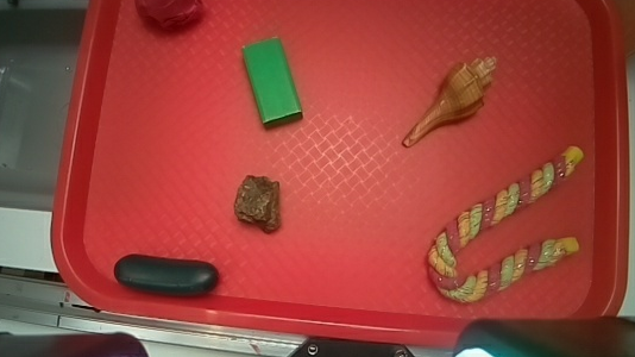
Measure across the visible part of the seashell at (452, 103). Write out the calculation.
Actual size ≈ 2.8 cm
Edges: (438, 94), (471, 116)
Size in the image = √((471 − 438)² + (116 − 94)²) = 40 px
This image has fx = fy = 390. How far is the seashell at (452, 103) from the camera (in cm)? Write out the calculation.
Distance from the camera = focal length × actual size / size in the image = 390 × 2.8 / 40 = 27.3 cm
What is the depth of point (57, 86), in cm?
30.0
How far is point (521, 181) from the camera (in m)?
0.274
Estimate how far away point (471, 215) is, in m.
0.270
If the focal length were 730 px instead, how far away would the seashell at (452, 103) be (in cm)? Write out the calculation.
Distance from the camera = focal length × actual size / size in the image = 730 × 2.8 / 40 = 51.1 cm
